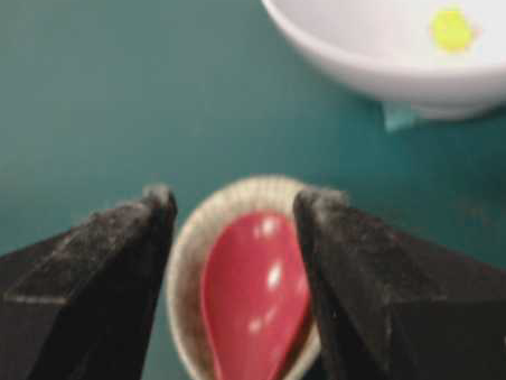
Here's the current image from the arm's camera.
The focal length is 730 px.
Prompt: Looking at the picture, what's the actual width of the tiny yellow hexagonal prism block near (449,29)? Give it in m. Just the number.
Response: 0.016

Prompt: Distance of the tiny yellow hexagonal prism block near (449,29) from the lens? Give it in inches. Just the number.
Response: 12.2

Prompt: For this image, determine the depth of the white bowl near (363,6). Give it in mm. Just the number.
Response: 339

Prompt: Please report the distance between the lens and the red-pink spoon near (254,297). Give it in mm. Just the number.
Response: 245

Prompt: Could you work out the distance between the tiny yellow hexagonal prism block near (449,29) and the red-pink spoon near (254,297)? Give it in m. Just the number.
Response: 0.148

